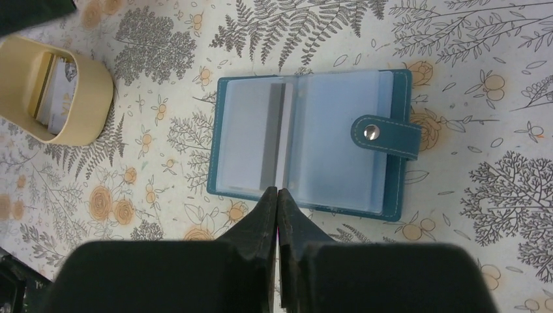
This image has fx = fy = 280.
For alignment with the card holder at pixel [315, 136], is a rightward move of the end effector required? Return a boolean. True
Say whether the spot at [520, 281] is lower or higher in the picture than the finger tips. Lower.
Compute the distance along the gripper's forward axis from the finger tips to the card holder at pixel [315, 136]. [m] 0.063 m.
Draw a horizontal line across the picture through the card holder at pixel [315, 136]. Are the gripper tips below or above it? Below.
